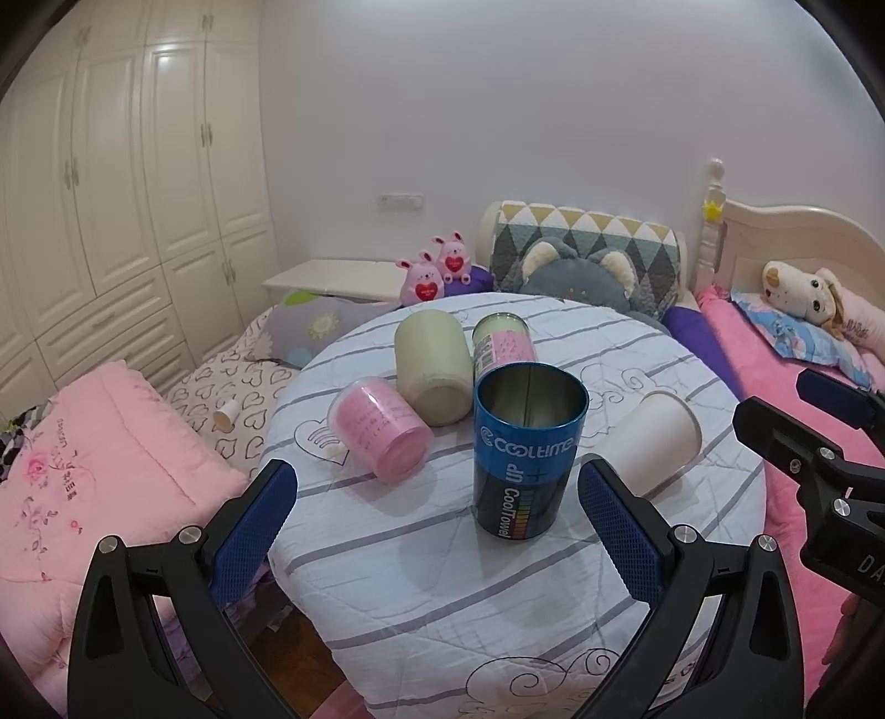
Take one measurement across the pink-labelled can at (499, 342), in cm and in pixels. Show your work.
Physical size ≈ 6.4 cm
Edges: (472, 353), (529, 331)
Apparent size = √((529 − 472)² + (353 − 331)²) = 61 px
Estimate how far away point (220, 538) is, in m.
0.062
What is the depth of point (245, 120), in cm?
137.6
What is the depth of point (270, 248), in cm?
186.1
